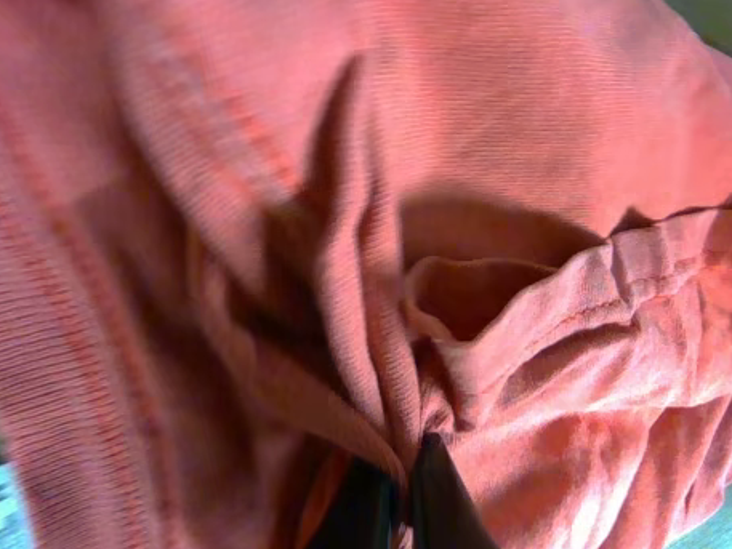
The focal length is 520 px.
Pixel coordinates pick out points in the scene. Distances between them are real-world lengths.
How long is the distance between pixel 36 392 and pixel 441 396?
0.068 meters

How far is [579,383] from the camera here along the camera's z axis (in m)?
0.107

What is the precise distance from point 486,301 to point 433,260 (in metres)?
0.013

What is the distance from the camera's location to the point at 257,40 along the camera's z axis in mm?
77

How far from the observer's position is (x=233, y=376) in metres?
0.099

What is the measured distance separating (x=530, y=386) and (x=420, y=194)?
0.043 m

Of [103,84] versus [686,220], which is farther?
[686,220]

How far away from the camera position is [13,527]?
0.307ft

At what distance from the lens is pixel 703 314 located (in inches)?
5.62

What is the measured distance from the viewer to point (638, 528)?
6.17 inches

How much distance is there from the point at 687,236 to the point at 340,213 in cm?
10.3

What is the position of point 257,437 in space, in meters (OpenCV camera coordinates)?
(-0.021, 0.032, 0.103)

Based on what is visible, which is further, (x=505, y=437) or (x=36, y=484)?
(x=505, y=437)

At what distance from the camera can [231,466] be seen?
104 mm

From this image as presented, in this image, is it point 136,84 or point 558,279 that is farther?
point 558,279

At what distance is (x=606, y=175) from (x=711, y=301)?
0.069 m

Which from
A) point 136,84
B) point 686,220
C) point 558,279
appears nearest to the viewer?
point 136,84

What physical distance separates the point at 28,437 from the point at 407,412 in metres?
0.064

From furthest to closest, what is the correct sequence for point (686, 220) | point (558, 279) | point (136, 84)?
1. point (686, 220)
2. point (558, 279)
3. point (136, 84)

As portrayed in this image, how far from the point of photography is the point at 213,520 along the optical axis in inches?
4.17

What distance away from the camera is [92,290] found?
3.57 inches

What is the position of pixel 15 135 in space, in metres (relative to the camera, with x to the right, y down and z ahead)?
(-0.053, -0.021, 0.082)

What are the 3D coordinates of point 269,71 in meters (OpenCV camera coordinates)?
(-0.014, -0.030, 0.079)
